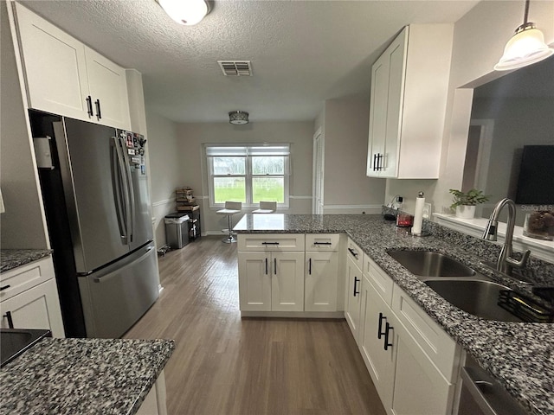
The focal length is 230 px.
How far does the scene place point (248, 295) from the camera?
222 centimetres

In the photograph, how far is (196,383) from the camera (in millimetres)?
1578

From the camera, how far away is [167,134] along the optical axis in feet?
15.0

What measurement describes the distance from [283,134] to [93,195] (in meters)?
3.89

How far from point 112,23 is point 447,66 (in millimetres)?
2428

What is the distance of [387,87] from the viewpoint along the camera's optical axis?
78.0 inches

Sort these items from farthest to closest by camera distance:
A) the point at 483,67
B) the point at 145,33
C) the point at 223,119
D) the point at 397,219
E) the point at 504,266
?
the point at 223,119
the point at 397,219
the point at 145,33
the point at 483,67
the point at 504,266

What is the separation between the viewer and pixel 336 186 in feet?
11.6

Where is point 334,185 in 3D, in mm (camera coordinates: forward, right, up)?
(3535, 888, 340)

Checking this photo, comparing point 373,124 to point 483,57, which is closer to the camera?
point 483,57

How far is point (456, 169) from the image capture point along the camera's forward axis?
172cm

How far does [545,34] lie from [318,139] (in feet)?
10.5

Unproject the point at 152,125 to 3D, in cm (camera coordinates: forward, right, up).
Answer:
(398, -216, 142)

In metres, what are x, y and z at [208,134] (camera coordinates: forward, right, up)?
(5.02, -1.51, 1.60)

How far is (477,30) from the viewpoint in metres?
1.47

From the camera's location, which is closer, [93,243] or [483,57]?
[483,57]

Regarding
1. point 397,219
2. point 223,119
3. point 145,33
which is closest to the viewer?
point 145,33

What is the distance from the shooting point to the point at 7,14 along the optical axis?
1345 mm

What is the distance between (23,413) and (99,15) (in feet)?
6.82

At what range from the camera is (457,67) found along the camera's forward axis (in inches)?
64.4

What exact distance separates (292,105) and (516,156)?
9.16 feet

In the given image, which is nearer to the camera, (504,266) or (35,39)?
(504,266)

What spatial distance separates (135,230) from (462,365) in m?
2.42
